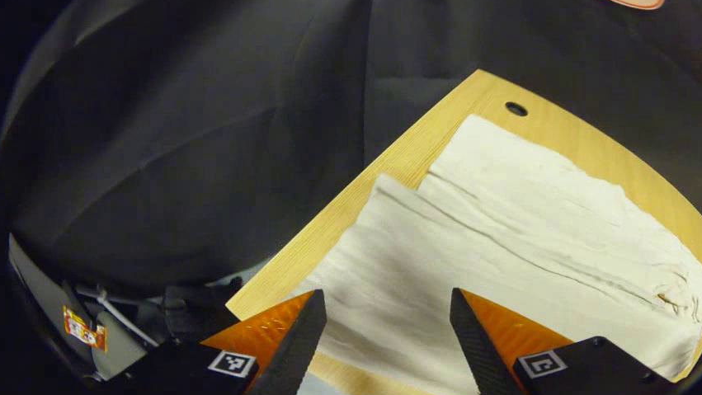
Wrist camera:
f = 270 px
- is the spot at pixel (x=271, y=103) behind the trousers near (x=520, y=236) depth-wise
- yep
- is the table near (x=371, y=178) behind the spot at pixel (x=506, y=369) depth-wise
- yep
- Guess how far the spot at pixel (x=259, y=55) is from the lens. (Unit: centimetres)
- Its depth is about 45.0 centimetres.
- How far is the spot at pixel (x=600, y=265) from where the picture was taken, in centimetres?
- The camera is 25.1 centimetres from the spot at pixel (x=600, y=265).
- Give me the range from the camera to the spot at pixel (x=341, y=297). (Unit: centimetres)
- Roughly 26.2 centimetres.
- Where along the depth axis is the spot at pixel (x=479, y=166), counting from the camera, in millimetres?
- The camera is 374 millimetres from the spot at pixel (x=479, y=166).
